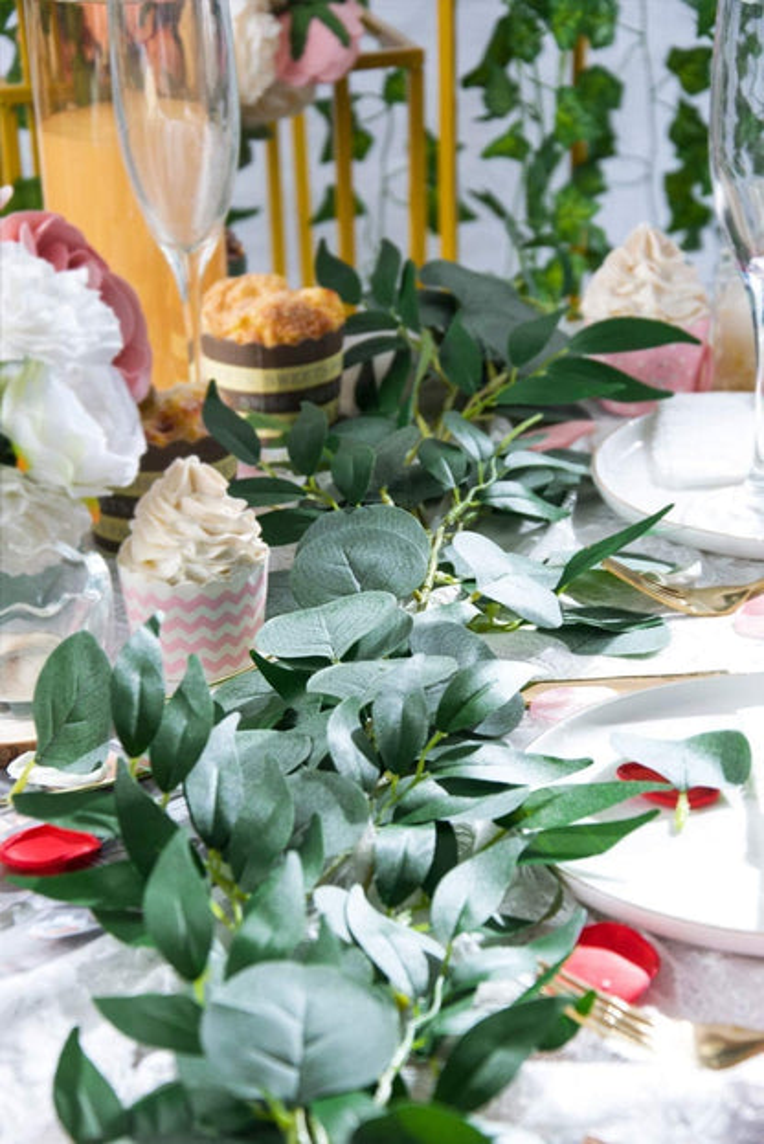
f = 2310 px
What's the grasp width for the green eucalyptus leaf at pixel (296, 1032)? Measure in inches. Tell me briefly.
Approximately 2.5 in.

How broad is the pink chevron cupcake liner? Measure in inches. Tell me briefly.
roughly 2.5 in

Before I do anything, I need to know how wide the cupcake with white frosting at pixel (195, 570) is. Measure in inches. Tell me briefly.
Just about 2.7 in.

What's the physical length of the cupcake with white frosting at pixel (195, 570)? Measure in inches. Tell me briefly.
Looks like 4.1 in.

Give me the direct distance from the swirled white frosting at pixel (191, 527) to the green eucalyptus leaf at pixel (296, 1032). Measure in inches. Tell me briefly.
About 14.7 in.

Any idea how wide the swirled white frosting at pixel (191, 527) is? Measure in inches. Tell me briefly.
2.4 in wide.

